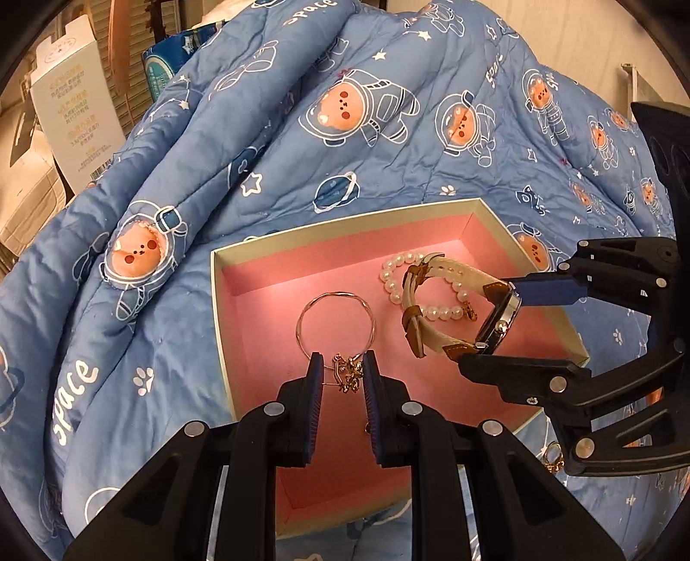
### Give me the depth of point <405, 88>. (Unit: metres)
0.185 m

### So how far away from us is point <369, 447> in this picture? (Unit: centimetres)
13.0 cm

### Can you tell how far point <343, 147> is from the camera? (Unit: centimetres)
21.2 cm

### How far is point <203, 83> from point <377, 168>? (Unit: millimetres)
223 mm

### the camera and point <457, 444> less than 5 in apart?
yes

